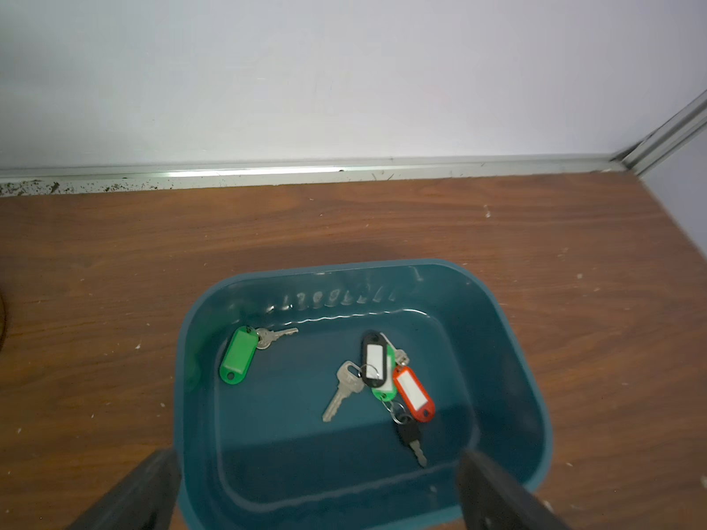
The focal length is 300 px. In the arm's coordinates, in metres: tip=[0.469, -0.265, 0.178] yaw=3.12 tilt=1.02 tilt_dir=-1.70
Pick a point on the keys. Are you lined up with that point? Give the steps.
Keys: at (386, 376)
Where the gripper would land if lowered straight down: (277, 467)
Offset right in the picture ≈ 0.091 m
Offset up in the picture ≈ 0.064 m
Picture right, in the arm's axes = (cos(yaw), sin(yaw)) = (cos(3.12), sin(3.12)) = (-1.000, 0.022)
Picture up, in the arm's axes = (-sin(yaw), cos(yaw)) = (-0.022, -1.000)
Move = offset right × picture right + offset up × picture up = 0.091 × (-1.000, 0.022) + 0.064 × (-0.022, -1.000) = (-0.092, -0.062) m
Goal = tip + move = (0.469, -0.265) + (-0.092, -0.062) = (0.377, -0.327) m
Distance to move = √((-0.092)² + (-0.062)²) = 0.111 m
Lined up (within 0.02 m)? 0.111 ≥ 0.02, so no
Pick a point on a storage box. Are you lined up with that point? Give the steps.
Storage box: at (501, 366)
Where the gripper would land if lowered straight down: (277, 467)
Offset right in the picture ≈ 0.178 m
Offset up in the picture ≈ 0.066 m
Picture right, in the arm's axes = (cos(yaw), sin(yaw)) = (cos(3.12), sin(3.12)) = (-1.000, 0.022)
Picture up, in the arm's axes = (-sin(yaw), cos(yaw)) = (-0.022, -1.000)
Move = offset right × picture right + offset up × picture up = 0.178 × (-1.000, 0.022) + 0.066 × (-0.022, -1.000) = (-0.179, -0.062) m
Goal = tip + move = (0.469, -0.265) + (-0.179, -0.062) = (0.290, -0.327) m
Distance to move = √((-0.179)² + (-0.062)²) = 0.189 m
Lined up (within 0.02 m)? 0.189 ≥ 0.02, so no
